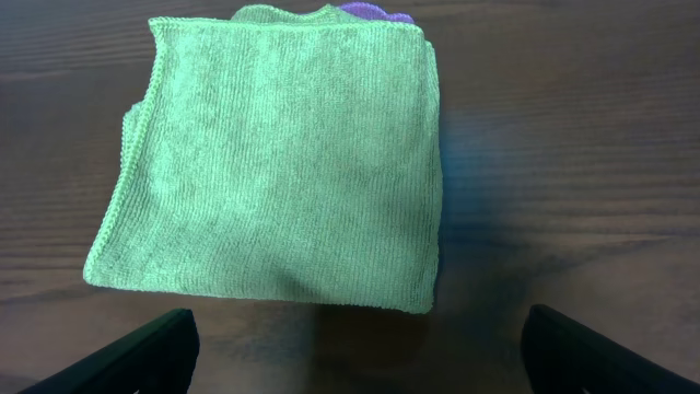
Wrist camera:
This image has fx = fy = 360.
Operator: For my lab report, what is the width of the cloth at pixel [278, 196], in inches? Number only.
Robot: 6.2
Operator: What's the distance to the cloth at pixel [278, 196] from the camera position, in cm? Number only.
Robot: 15.8
